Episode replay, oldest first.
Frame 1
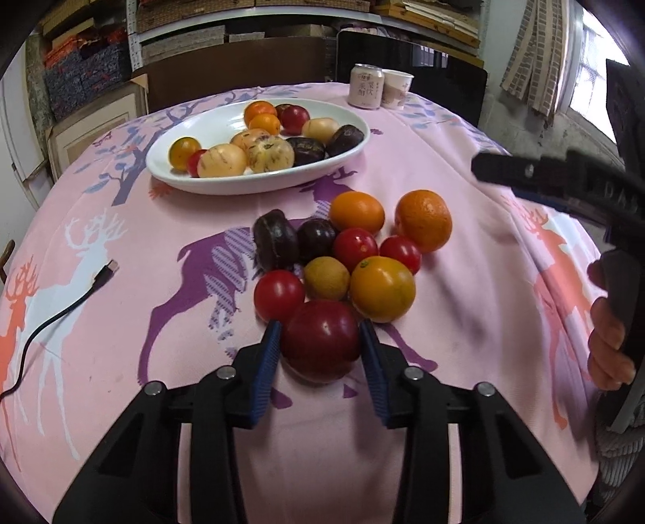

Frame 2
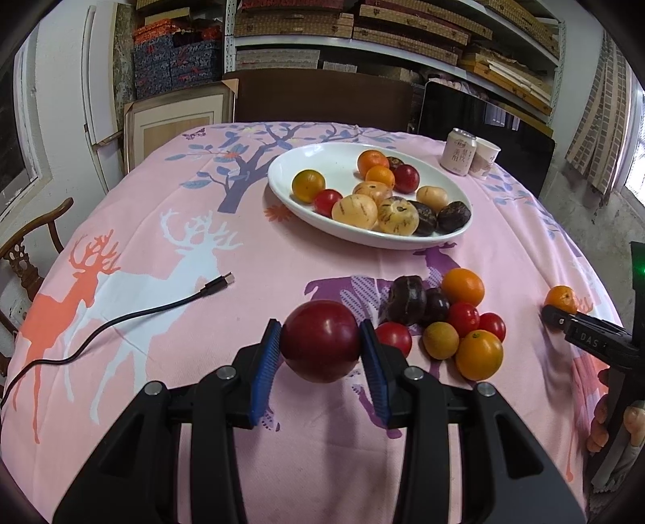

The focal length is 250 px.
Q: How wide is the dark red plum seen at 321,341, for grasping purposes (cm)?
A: 3.6 cm
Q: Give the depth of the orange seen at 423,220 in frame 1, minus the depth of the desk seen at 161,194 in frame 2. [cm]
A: -11.9 cm
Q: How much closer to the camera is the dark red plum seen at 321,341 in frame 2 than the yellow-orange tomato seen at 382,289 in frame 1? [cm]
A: 2.0 cm
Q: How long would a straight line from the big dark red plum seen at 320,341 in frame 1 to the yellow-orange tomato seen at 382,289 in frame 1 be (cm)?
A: 4.2 cm
